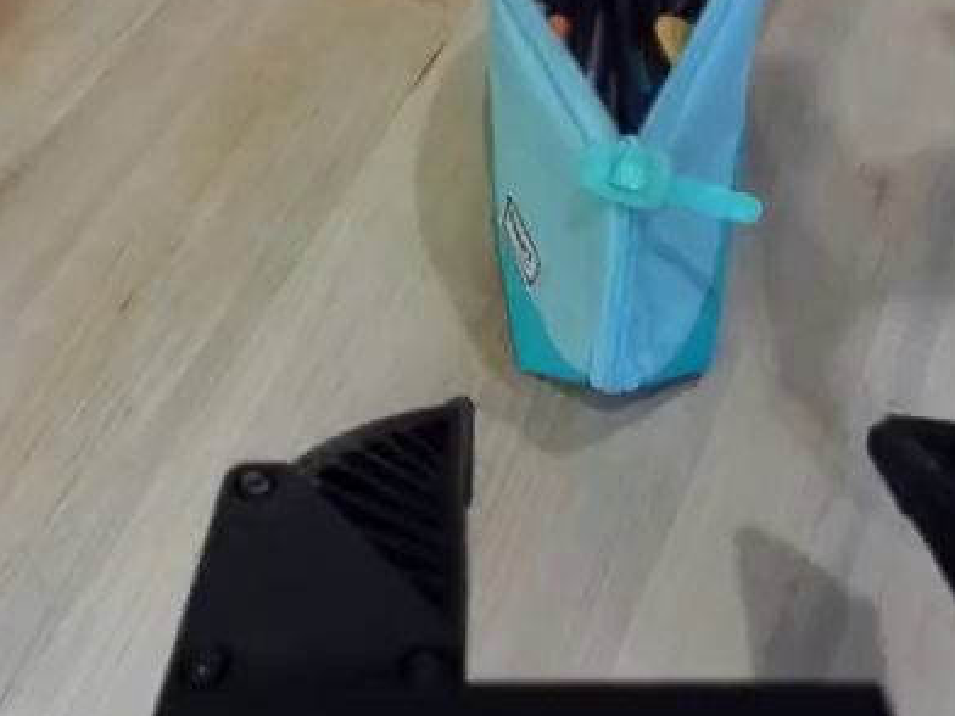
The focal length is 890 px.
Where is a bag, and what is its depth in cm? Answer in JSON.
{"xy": [620, 208], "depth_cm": 27.8}
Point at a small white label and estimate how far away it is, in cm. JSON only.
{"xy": [527, 259], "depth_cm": 33.4}
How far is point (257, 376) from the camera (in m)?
0.356
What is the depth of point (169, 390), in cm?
35.4
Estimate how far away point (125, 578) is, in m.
0.322
